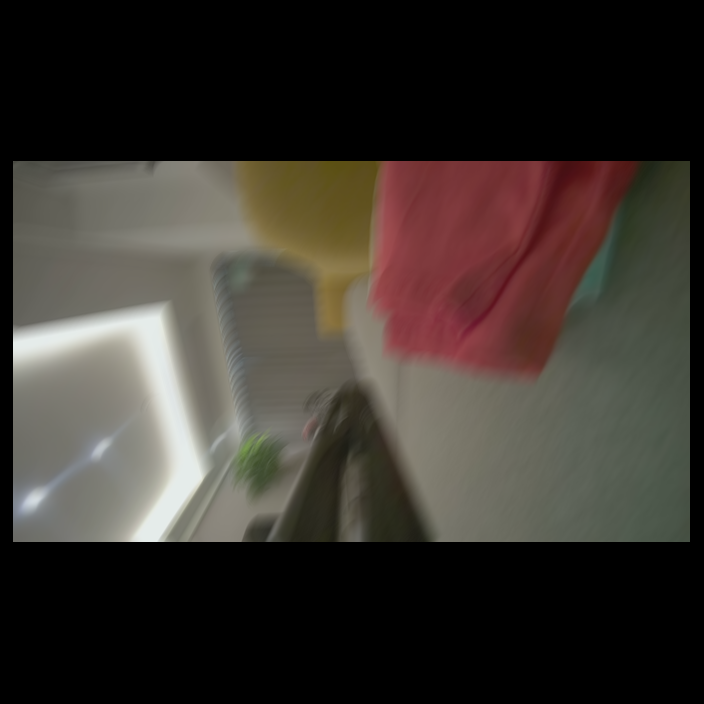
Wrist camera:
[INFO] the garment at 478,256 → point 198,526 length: 3.85 metres
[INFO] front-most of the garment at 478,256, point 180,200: The garment at 478,256
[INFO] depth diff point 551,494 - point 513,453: -0.03 metres
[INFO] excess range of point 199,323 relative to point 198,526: 0.62 metres
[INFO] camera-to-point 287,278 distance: 3.64 metres
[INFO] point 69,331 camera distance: 1.80 metres
